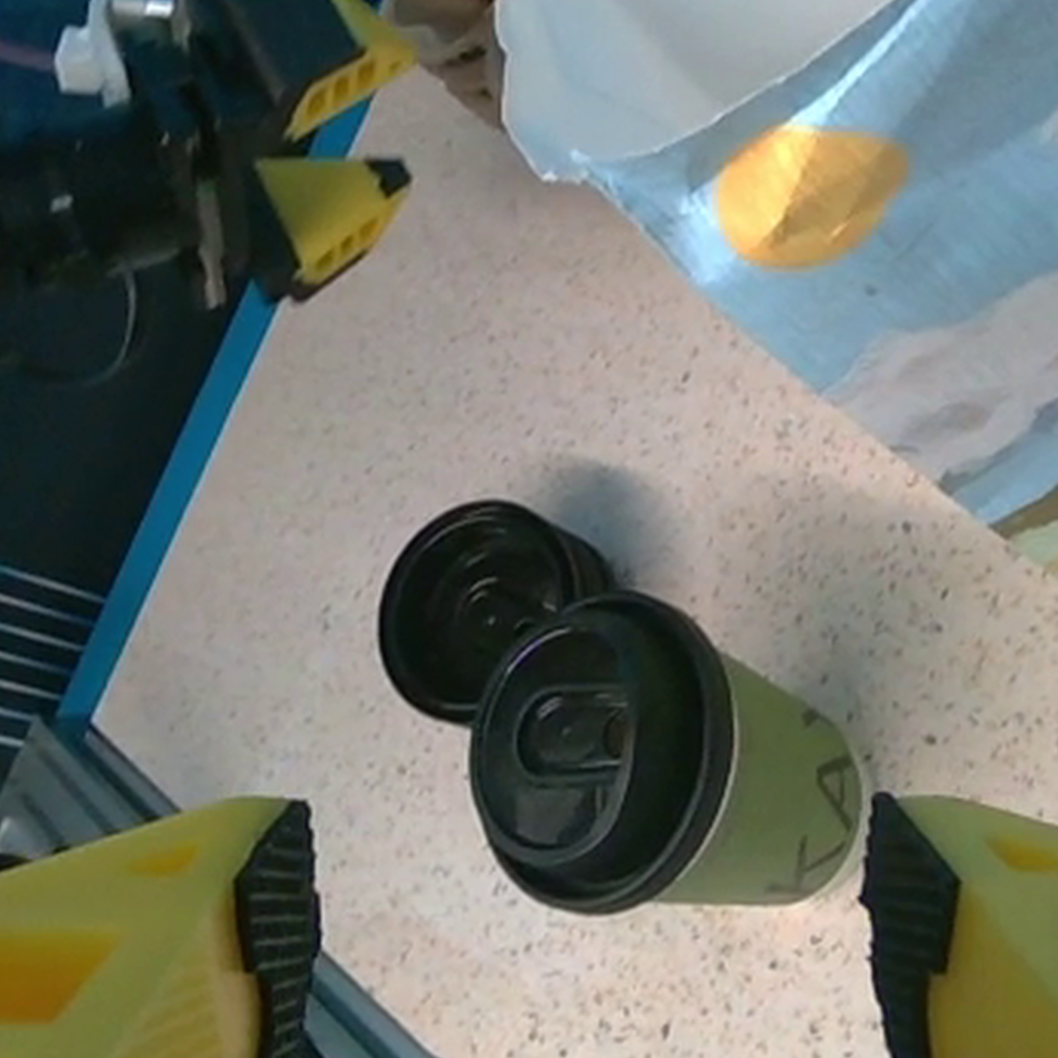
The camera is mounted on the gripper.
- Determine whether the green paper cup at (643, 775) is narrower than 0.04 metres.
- no
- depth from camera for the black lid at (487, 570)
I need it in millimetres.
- around 496 millimetres
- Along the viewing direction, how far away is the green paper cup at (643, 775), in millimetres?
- around 305 millimetres
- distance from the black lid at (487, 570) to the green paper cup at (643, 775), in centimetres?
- around 20.0 centimetres
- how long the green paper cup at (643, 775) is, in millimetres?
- around 119 millimetres
